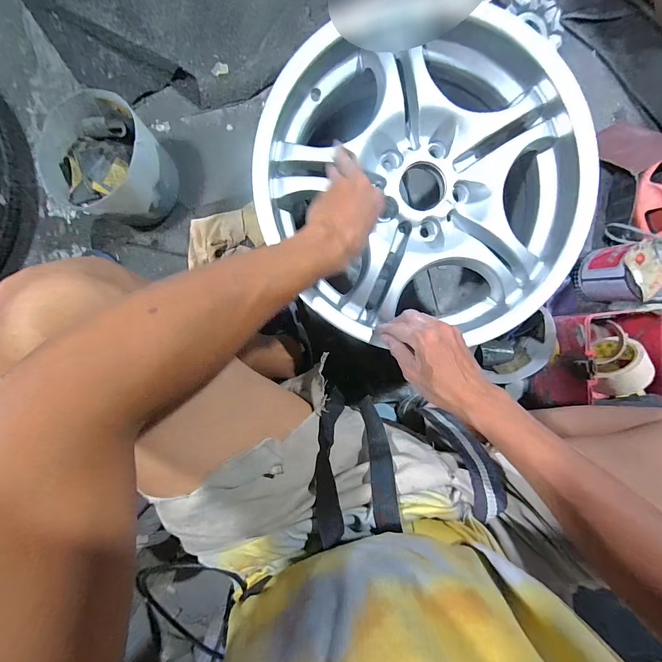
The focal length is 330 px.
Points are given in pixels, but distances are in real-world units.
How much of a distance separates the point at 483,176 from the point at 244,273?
40.7cm

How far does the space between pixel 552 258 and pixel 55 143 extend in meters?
0.755

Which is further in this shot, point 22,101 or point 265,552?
point 22,101

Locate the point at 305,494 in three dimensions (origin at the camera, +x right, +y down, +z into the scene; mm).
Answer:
(-27, 166, 337)

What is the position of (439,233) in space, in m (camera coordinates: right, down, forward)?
(0.158, -0.143, 0.483)

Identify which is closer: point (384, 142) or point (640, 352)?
point (384, 142)

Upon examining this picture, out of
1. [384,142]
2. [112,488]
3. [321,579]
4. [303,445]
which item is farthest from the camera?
[384,142]

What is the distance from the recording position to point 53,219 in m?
0.634

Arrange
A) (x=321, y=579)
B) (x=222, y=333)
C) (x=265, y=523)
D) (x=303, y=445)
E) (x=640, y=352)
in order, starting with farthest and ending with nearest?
(x=640, y=352) → (x=303, y=445) → (x=265, y=523) → (x=321, y=579) → (x=222, y=333)

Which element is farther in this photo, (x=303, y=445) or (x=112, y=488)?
(x=303, y=445)

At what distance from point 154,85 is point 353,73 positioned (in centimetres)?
38.9

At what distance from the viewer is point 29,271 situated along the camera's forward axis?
0.750 feet

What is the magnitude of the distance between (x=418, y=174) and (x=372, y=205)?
0.336 m

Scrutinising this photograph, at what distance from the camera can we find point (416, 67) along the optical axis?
431mm

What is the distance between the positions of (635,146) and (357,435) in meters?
0.736

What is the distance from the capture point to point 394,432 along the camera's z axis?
1.309 feet

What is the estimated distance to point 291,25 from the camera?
0.601 metres

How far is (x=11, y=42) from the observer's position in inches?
23.15

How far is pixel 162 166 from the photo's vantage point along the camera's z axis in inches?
21.77

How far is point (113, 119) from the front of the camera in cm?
50.0

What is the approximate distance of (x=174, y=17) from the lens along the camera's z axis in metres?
0.585

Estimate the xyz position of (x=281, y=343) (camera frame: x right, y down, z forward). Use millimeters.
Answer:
(-81, 20, 543)

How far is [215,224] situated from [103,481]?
1.879 ft
